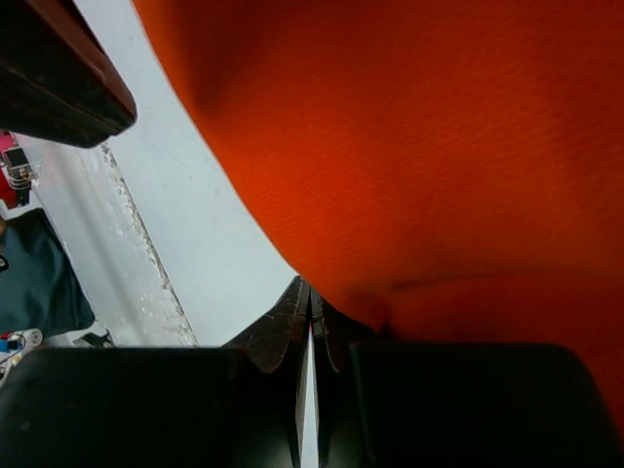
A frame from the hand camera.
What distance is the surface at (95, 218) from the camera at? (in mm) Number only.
435
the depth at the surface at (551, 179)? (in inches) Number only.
3.1
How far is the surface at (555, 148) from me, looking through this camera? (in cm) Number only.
7.6
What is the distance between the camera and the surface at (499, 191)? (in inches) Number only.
3.3
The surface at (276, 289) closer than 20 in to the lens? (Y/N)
Y
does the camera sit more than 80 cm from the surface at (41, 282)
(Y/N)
Y
